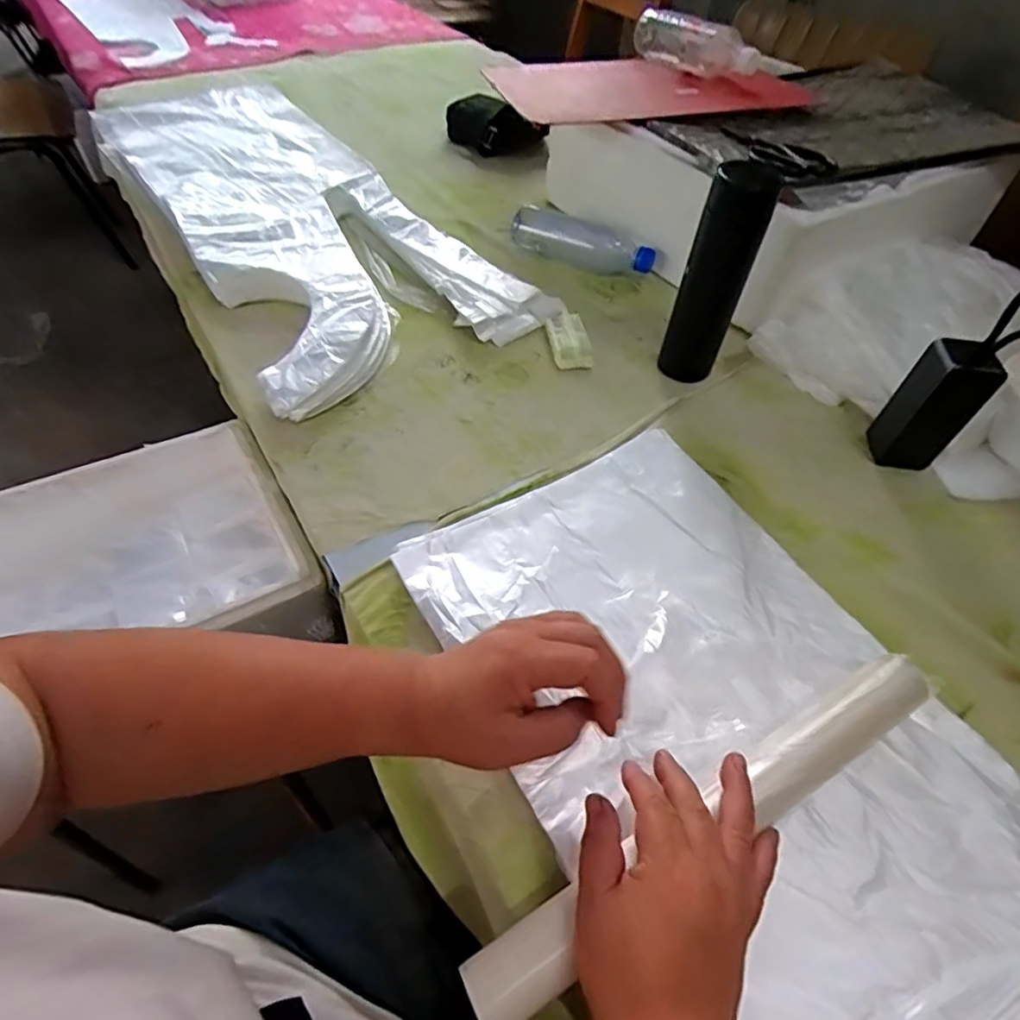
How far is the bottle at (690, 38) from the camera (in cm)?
93.6
